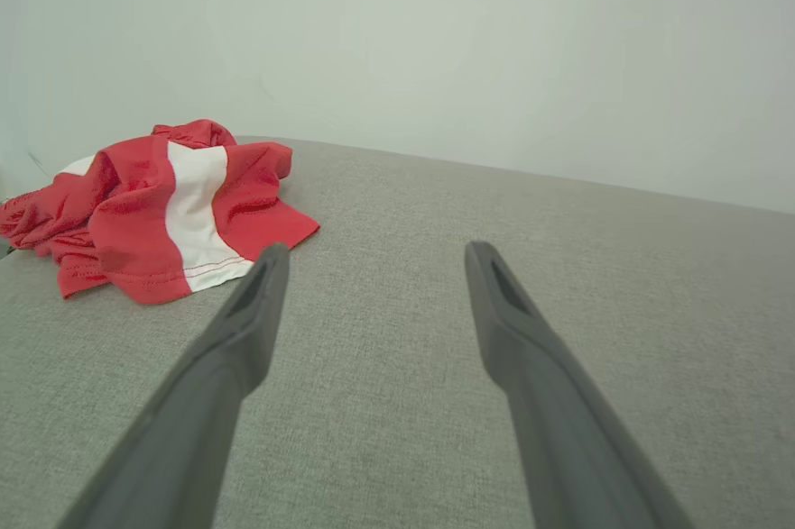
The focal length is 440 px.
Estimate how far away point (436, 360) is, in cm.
24.4
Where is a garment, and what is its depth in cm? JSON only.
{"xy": [155, 218], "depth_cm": 27.8}
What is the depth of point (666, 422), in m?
0.221
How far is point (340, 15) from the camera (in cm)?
60.9
